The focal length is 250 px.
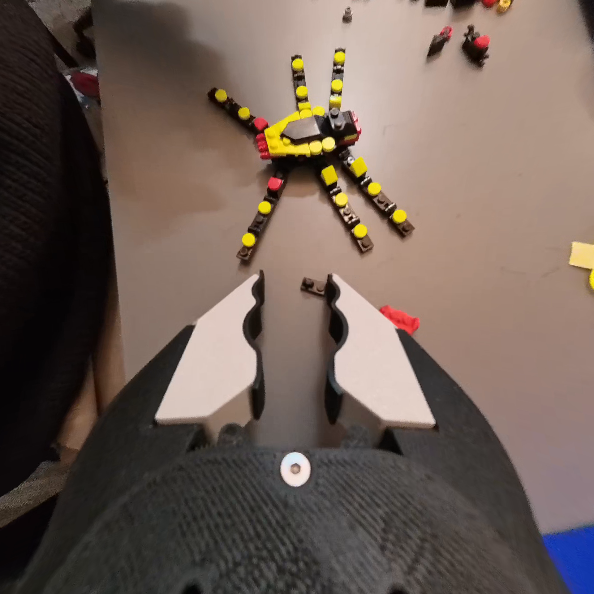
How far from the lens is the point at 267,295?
0.518 feet

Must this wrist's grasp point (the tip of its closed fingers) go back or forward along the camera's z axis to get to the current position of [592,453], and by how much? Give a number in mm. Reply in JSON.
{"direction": "back", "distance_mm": 20}

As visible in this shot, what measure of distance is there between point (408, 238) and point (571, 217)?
10.1cm

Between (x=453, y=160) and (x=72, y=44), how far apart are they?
5.602 feet

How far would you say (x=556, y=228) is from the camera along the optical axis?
6.13 inches

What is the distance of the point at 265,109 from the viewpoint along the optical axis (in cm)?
18.2

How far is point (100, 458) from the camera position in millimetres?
55

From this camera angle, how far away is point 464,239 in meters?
0.16

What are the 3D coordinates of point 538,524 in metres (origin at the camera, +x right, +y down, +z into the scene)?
(0.125, 0.117, 0.129)

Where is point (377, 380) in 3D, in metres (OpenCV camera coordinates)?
(0.024, 0.024, 0.073)

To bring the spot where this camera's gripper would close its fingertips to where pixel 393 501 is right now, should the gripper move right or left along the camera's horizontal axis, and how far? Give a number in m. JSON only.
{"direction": "right", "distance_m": 0.018}

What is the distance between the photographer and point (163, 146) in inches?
7.11

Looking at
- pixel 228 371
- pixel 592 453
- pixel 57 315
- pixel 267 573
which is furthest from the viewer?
pixel 57 315

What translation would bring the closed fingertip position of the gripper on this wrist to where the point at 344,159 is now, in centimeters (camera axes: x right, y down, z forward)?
(3.2, -7.7, 1.3)

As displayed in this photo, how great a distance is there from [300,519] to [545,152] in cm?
24.4

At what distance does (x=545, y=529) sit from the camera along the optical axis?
128 mm

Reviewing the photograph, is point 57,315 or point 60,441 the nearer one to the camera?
point 57,315

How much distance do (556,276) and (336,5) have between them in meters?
0.25

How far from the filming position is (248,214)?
168mm

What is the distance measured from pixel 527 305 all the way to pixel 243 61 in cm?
26.0

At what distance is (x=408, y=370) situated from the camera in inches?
2.98

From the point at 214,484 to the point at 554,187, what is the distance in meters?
0.24

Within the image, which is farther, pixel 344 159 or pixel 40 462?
pixel 40 462

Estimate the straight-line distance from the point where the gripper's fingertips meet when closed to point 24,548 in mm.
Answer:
347

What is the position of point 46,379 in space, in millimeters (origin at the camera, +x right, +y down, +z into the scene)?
(-171, 56, 170)

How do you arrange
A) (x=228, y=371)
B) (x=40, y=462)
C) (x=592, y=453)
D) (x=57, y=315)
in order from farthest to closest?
(x=40, y=462)
(x=57, y=315)
(x=592, y=453)
(x=228, y=371)
